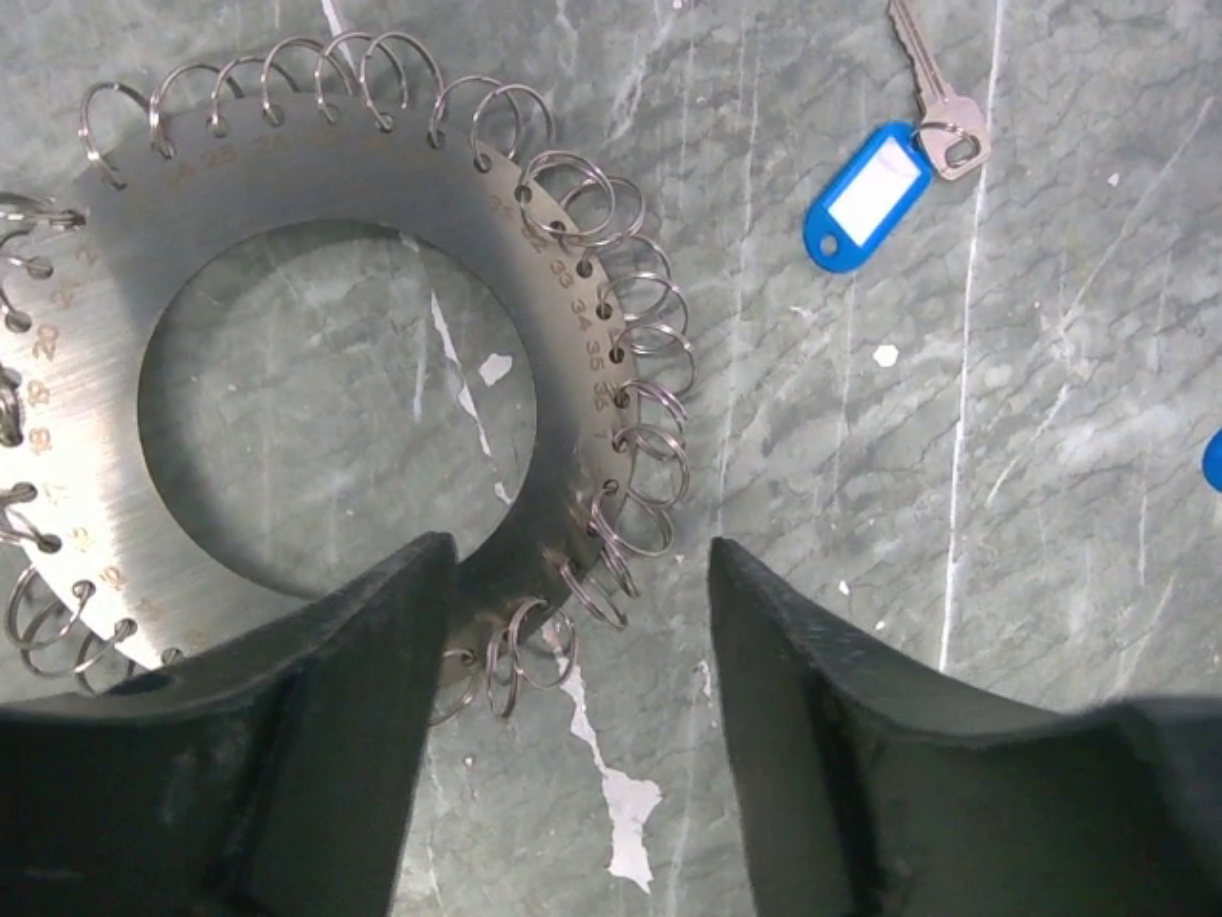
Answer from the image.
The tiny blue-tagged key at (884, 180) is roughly 22mm across.
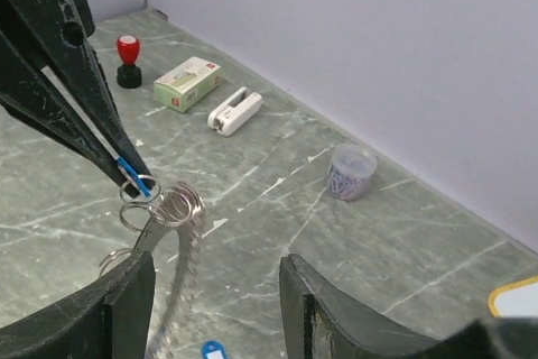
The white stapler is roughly 46mm across.
